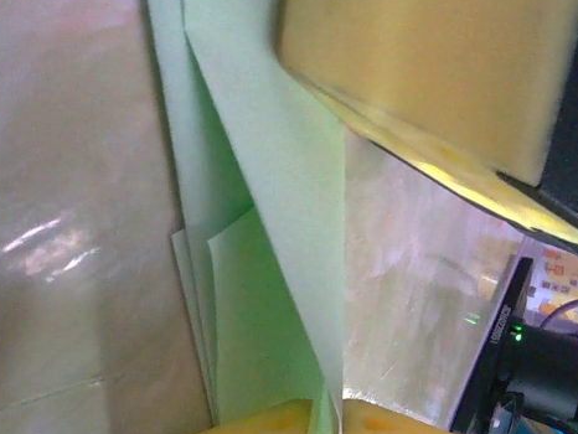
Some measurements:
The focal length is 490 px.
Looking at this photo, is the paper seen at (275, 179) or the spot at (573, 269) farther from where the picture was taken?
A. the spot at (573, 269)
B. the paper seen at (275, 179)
A
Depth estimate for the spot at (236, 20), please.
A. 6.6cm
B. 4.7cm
A
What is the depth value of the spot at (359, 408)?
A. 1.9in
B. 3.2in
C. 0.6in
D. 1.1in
B
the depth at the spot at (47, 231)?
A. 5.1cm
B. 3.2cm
A
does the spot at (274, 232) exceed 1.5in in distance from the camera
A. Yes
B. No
A
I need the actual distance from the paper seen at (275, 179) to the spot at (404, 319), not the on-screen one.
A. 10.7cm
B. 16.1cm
A
